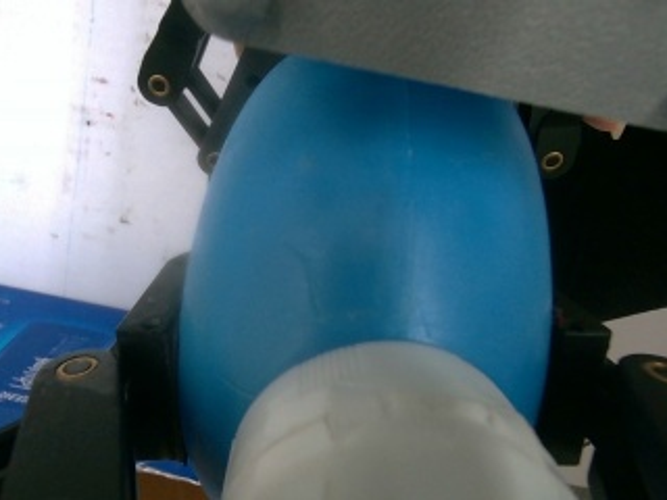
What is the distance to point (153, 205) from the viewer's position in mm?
341

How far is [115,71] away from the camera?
310mm

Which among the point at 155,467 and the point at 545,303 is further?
the point at 155,467

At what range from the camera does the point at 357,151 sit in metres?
0.071

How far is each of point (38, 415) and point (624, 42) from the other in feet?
0.270

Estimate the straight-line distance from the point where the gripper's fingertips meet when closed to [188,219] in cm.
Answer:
26.1

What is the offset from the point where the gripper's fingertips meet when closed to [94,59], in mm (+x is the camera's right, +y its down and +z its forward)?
(-169, -143, 192)

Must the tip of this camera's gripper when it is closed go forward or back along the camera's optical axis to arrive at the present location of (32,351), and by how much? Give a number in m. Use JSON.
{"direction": "forward", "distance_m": 0.165}

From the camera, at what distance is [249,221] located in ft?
0.240

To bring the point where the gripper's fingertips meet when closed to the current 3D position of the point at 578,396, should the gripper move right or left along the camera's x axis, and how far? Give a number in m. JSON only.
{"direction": "right", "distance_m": 0.044}

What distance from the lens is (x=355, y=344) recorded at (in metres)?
0.066

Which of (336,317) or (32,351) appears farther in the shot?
(32,351)

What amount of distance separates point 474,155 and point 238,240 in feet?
0.133

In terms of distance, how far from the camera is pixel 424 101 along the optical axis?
74 mm

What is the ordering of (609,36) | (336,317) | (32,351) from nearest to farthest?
1. (609,36)
2. (336,317)
3. (32,351)

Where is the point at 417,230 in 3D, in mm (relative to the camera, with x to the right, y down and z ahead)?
(12, -3, 69)

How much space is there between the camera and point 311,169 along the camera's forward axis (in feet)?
0.234

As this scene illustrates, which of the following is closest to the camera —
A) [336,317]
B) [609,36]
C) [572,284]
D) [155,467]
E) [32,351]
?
[609,36]

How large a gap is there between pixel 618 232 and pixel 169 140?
0.404 metres

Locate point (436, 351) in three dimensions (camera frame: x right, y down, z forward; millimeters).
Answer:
(15, 14, 66)

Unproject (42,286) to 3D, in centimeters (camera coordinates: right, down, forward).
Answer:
(-23.9, 3.0, 35.1)

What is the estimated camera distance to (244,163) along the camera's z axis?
7.7 cm

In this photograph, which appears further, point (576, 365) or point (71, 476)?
point (576, 365)

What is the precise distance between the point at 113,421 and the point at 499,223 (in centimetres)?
6.4

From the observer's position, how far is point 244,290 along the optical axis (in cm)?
7.1

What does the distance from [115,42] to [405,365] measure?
0.334 m
